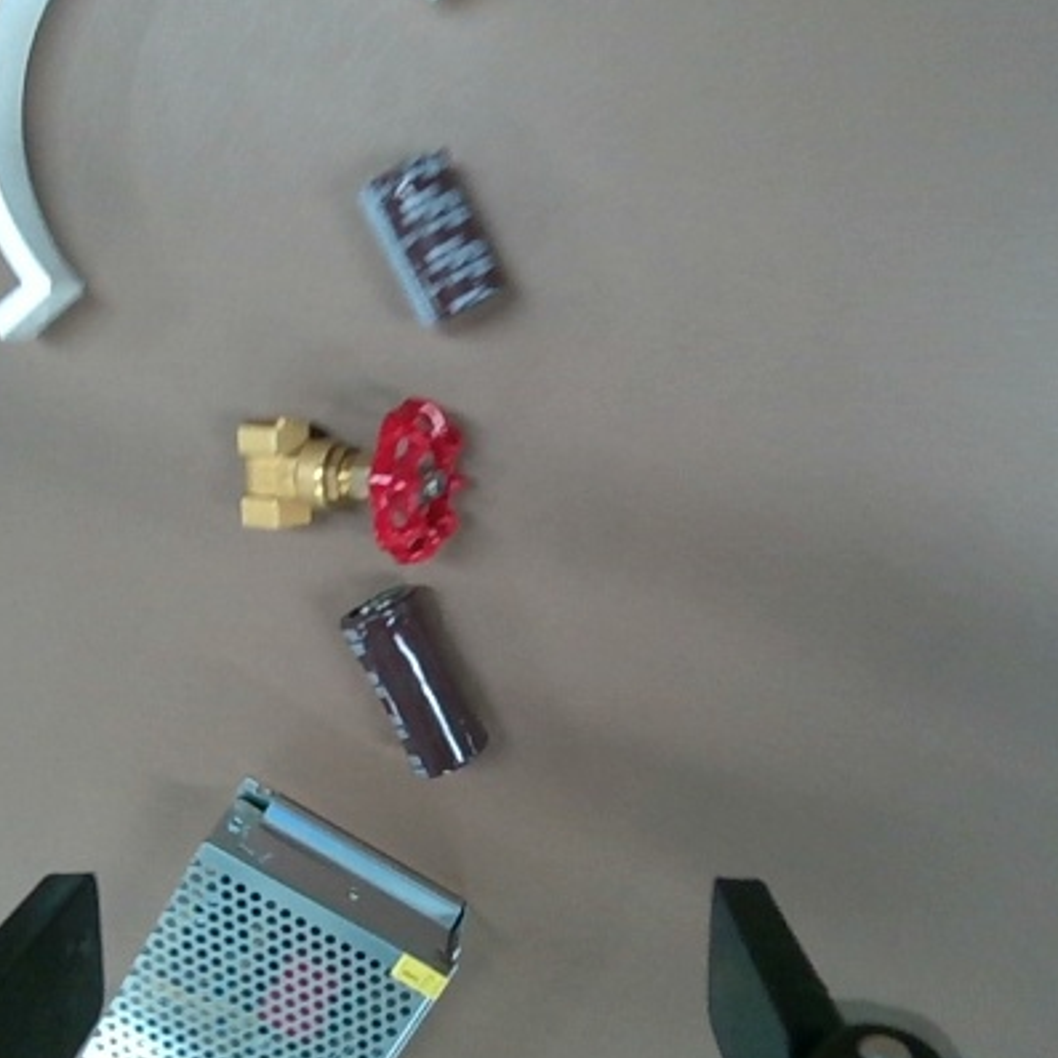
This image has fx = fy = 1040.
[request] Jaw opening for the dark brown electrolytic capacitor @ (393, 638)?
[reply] 0.026 m
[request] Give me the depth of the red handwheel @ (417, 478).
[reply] 0.319 m
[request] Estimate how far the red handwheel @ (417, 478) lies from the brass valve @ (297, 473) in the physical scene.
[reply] 0.044 m
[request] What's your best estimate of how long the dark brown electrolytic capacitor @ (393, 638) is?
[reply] 0.065 m
